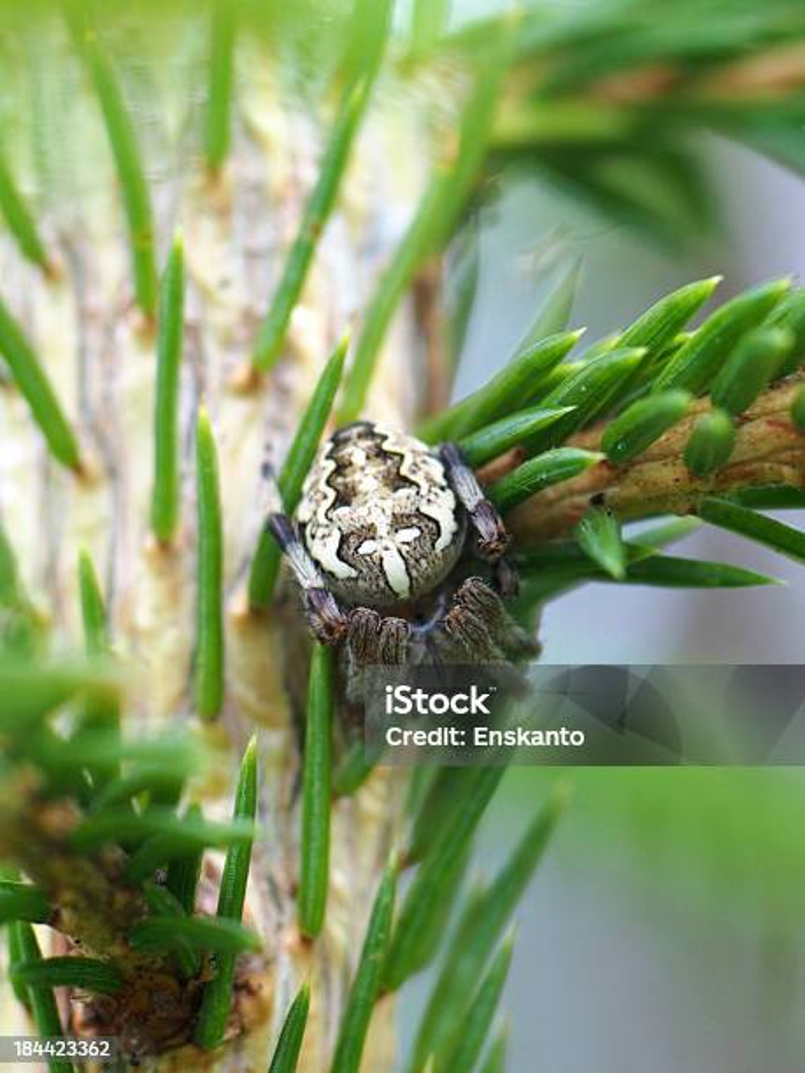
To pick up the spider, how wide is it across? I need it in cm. 0.8
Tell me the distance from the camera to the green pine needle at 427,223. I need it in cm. 7.8
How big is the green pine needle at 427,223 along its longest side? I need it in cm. 1.9
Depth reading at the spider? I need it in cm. 6.6
